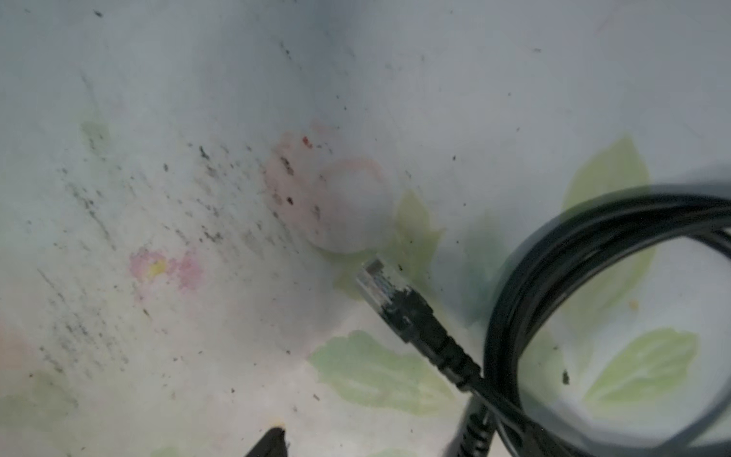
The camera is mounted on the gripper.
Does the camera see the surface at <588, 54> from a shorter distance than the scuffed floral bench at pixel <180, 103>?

yes

